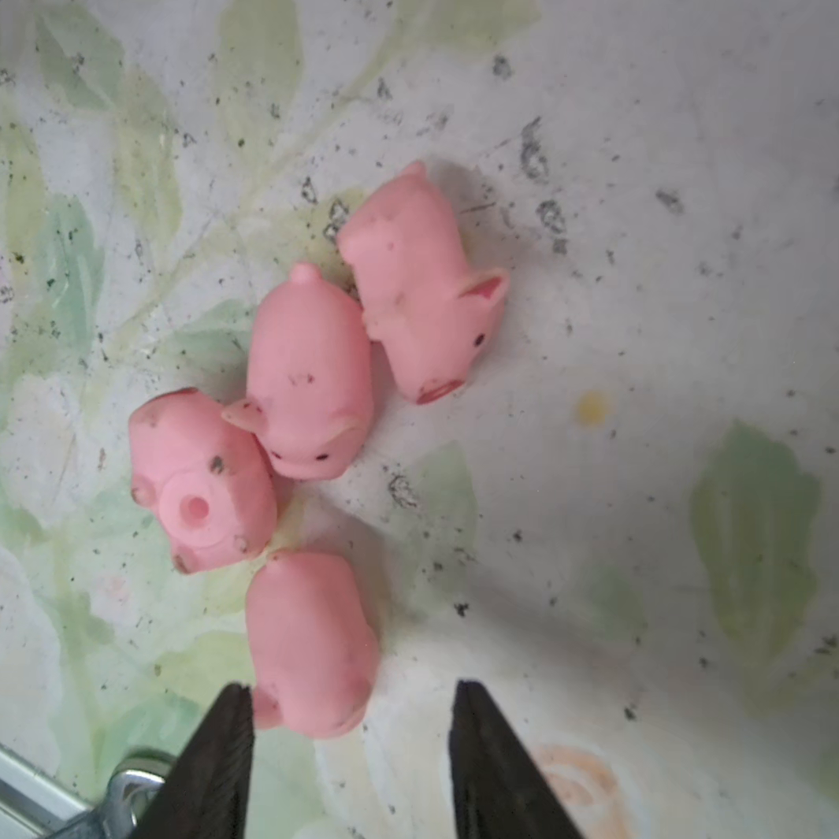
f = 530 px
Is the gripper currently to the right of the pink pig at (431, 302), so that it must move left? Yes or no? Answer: No
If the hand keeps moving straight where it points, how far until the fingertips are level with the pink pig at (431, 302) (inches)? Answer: 1.8 inches in the pointing direction.
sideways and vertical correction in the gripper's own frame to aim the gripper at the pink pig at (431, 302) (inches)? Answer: Shift 0.7 inches right and 2.2 inches up.
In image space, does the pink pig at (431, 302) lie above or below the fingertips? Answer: The pink pig at (431, 302) appears above the fingertips in the 2D image.
